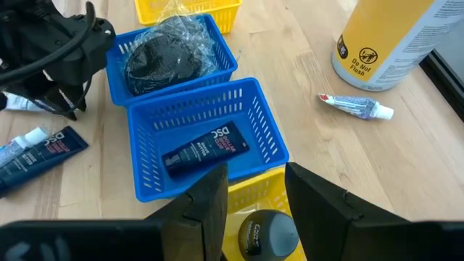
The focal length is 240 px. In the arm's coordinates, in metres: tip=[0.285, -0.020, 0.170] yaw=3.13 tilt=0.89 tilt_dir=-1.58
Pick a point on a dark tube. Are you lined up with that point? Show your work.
Dark tube: pixel (206, 151)
Where the gripper would land if lowered straight down: (244, 218)
Gap right in the picture ~ -0.041 m
Gap up in the picture ~ 0.081 m
Picture right, in the arm's axes = (cos(yaw), sin(yaw)) = (cos(3.13), sin(3.13)) = (-1.000, 0.012)
Picture up, in the arm's axes = (-sin(yaw), cos(yaw)) = (-0.012, -1.000)
Move = gap right * picture right + gap up * picture up = -0.041 * (-1.000, 0.012) + 0.081 * (-0.012, -1.000) = (0.040, -0.081) m
New position = tip + move = (0.285, -0.020) + (0.040, -0.081) = (0.325, -0.101) m
Distance to move = sqrt(0.040**2 + (-0.081)**2) = 0.090 m
Lined up (within 0.02 m)? 0.090 >= 0.02, so no
